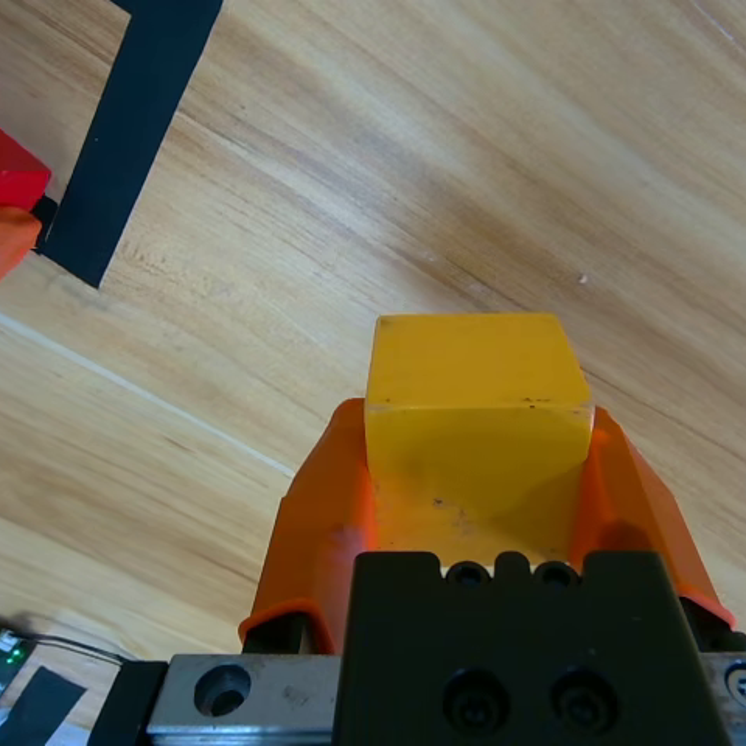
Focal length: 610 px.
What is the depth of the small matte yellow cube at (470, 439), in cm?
11.3
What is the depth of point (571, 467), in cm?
11.7
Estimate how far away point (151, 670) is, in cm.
7.5
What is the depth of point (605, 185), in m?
0.185
